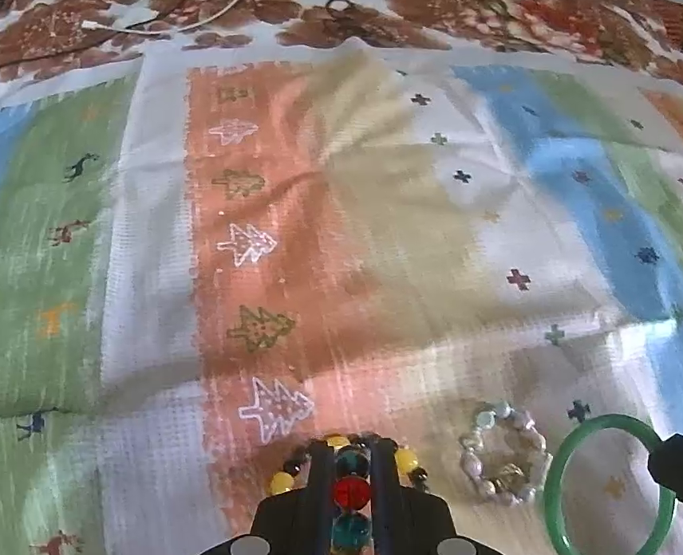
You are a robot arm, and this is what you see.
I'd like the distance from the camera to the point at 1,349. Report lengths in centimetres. roughly 27.3 cm
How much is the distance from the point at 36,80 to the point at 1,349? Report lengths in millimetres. roughly 395 mm
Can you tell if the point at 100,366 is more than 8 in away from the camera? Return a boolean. true
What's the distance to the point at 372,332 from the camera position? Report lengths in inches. roughly 12.1 in
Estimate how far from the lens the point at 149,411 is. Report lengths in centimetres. roughly 25.2 cm
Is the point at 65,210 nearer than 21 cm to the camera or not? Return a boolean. false
